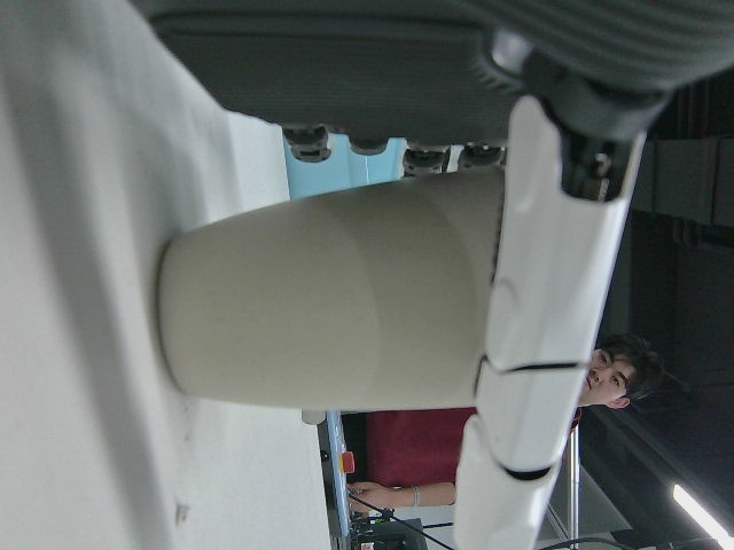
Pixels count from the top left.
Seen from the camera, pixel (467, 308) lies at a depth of 132 mm.
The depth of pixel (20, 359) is 88 mm.
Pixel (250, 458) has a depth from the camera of 255 mm.
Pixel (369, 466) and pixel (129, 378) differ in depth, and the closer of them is pixel (129, 378).
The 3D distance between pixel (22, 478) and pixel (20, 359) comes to 19 mm.
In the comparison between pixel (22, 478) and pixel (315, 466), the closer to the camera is pixel (22, 478).
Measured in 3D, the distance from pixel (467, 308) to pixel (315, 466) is 473 mm.
